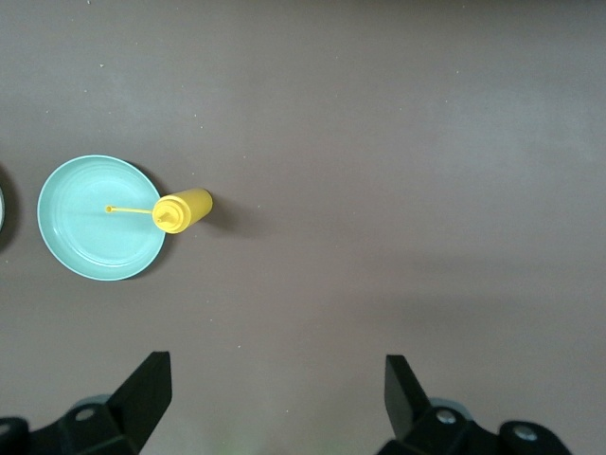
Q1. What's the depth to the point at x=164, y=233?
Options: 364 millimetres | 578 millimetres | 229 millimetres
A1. 578 millimetres

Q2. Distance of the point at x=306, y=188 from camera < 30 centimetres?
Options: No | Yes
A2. No

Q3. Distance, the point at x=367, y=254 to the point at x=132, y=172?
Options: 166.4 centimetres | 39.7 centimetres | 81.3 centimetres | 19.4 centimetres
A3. 39.7 centimetres

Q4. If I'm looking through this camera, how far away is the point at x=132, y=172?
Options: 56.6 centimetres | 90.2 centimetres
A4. 56.6 centimetres

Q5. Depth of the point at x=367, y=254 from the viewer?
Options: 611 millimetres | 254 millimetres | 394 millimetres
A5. 611 millimetres

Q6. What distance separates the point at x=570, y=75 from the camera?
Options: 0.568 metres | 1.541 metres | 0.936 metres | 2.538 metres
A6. 0.568 metres

